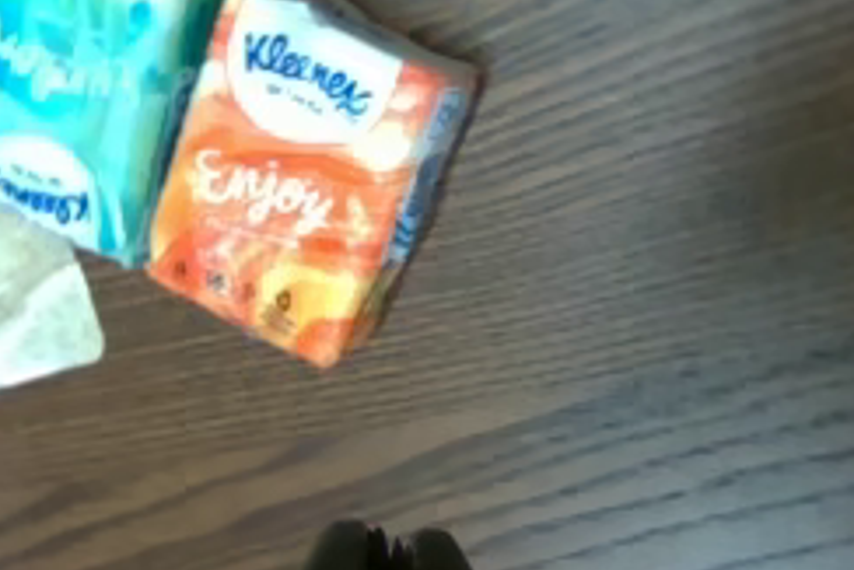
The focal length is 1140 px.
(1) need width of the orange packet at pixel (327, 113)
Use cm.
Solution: 5.5 cm.
